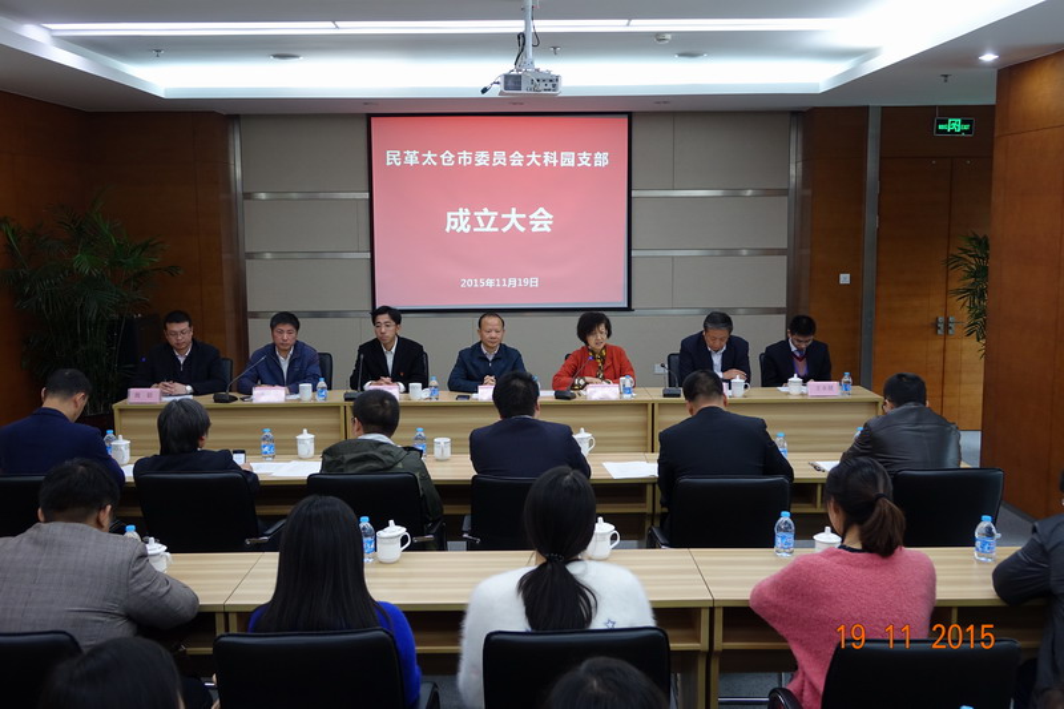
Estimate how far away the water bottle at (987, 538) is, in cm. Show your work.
Edge pixels: (987, 515), (986, 563)
Real size ≈ 15.6 cm
Apparent size = sqrt((987 - 986)^2 + (563 - 515)^2) = 48 px
Focal length ≈ 1060 px
Depth = focal length * real size / apparent size = 1060 * 15.6 / 48 = 344.5 cm
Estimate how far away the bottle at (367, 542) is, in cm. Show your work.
Edge pixels: (365, 516), (371, 562)
Real size ≈ 15.3 cm
Apparent size = sqrt((371 - 365)^2 + (562 - 516)^2) = 46 px
Depth = focal length * real size / apparent size = 1060 * 15.3 / 46 = 352.6 cm
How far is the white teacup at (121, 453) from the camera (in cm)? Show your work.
Edge pixels: (122, 435), (121, 466)
Real size ≈ 15.0 cm
Apparent size = sqrt((122 - 121)^2 + (466 - 435)^2) = 31 px
Depth = focal length * real size / apparent size = 1060 * 15.0 / 31 = 512.9 cm
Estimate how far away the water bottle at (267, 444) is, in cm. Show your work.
Edge pixels: (266, 428), (269, 460)
Real size ≈ 15.5 cm
Apparent size = sqrt((269 - 266)^2 + (460 - 428)^2) = 32 px
Depth = focal length * real size / apparent size = 1060 * 15.5 / 32 = 513.4 cm
